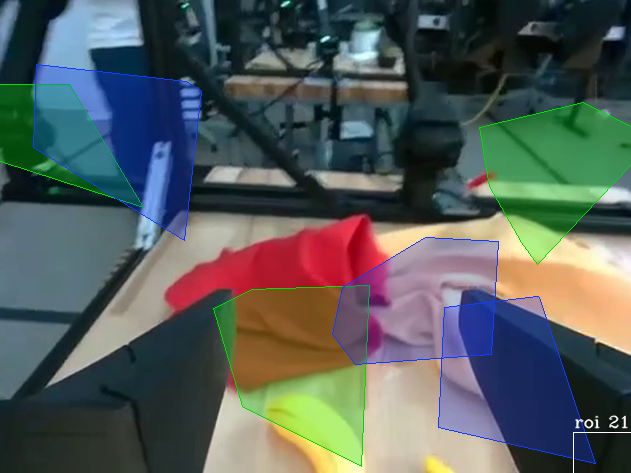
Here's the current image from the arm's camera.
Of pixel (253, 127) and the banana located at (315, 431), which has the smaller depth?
The banana located at (315, 431)
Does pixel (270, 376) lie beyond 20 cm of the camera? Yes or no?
Yes
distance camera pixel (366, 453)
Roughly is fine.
33 cm
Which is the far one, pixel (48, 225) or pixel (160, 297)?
Pixel (48, 225)
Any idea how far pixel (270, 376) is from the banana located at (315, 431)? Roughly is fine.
8 cm
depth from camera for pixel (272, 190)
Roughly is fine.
69 cm
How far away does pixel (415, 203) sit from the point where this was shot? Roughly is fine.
63 cm
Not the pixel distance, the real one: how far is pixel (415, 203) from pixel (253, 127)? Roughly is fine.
26 cm
